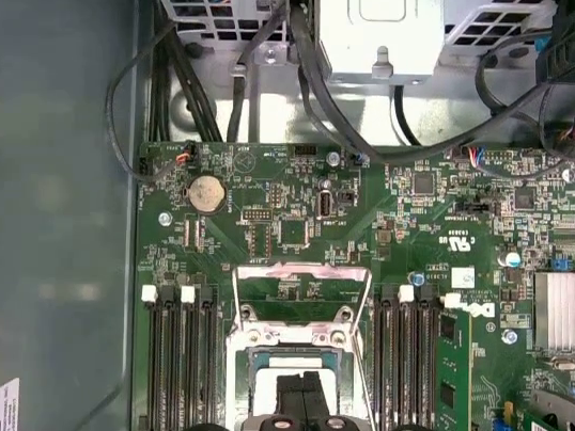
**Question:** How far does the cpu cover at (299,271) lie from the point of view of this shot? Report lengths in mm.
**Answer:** Depth: 238 millimeters.

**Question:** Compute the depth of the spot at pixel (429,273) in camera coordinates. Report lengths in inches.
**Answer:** The spot at pixel (429,273) sits about 9.4 inches away.

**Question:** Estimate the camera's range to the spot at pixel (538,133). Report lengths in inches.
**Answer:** Roughly 9.7 inches.

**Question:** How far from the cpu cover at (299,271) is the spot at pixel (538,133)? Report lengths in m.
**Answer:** It comes to 0.159 meters.

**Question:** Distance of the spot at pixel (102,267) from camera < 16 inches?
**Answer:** yes

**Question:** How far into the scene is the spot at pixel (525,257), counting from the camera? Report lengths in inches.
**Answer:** 9.5 inches.

